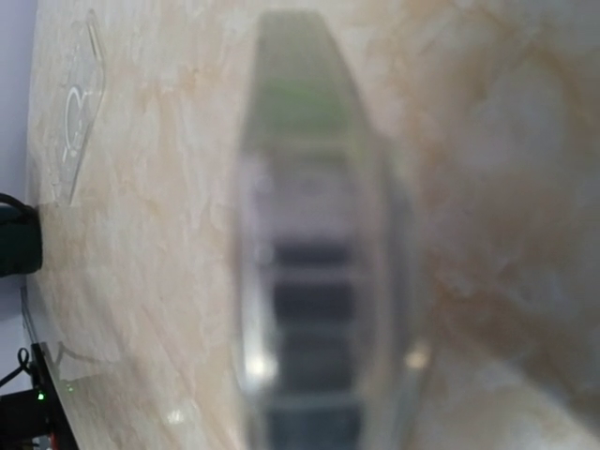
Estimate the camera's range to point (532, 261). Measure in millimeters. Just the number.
97

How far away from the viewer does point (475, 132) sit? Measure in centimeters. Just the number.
10.5

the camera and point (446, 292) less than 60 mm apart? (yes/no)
No.

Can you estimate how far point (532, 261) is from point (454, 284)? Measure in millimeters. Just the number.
21

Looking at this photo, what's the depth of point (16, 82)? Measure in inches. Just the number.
21.5

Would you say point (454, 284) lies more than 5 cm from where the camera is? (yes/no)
Yes.

